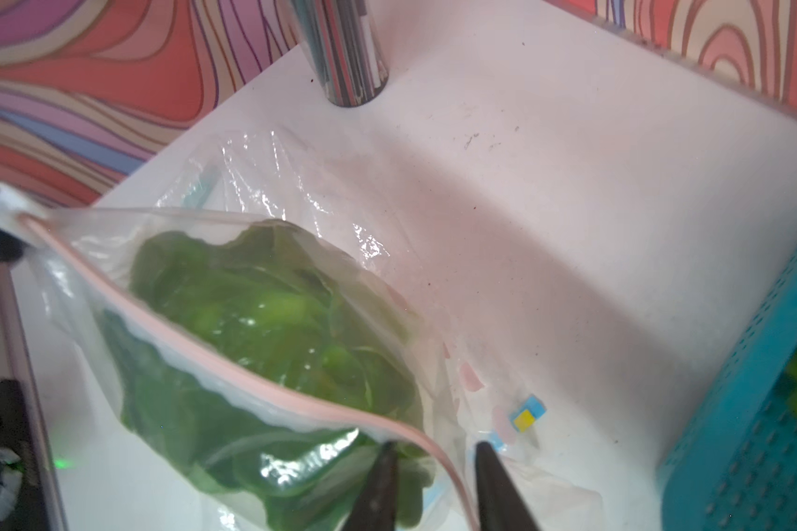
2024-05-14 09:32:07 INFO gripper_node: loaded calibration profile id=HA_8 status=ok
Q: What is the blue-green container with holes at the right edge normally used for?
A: Holding or storing things
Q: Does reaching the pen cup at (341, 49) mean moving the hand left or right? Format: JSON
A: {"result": "left"}
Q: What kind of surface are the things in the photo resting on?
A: They are resting on a plain white surface with a few small dark marks.
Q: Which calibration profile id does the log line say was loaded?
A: The log line says the calibration profile HA_8 was loaded.
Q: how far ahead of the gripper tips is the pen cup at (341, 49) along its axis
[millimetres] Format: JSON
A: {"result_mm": 337}
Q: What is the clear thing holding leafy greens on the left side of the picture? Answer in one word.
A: Bag
